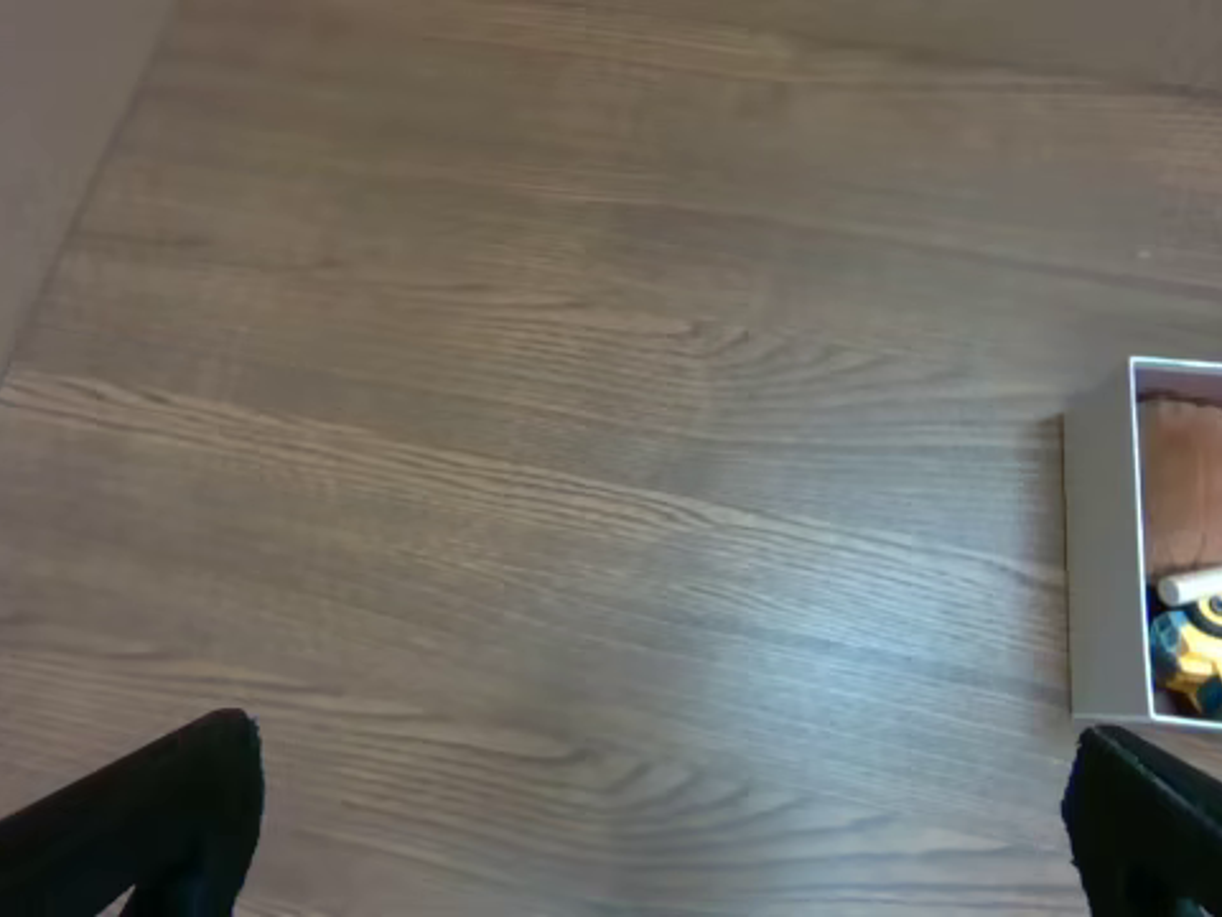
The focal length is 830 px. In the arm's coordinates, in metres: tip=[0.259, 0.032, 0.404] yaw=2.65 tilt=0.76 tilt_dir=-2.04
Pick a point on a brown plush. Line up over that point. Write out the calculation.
Brown plush: at (1195, 485)
Where the gripper would land: (681, 725)
Offset right in the image ≈ 0.275 m
Offset up in the image ≈ 0.127 m
Image right, in the arm's axes = (cos(yaw), sin(yaw)) = (cos(2.65), sin(2.65)) = (-0.882, 0.472)
Image up, in the arm's axes = (-sin(yaw), cos(yaw)) = (-0.472, -0.882)
Move = offset right · image right + offset up · image up = 0.275 · (-0.882, 0.472) + 0.127 · (-0.472, -0.882) = (-0.302, 0.018) m
Target = tip + move = (0.259, 0.032) + (-0.302, 0.018) = (-0.043, 0.050) m
Length of the move = √((-0.302)² + 0.018²) = 0.303 m
Lined up before the move (within 0.02 m)? 0.303 ≥ 0.02, so no
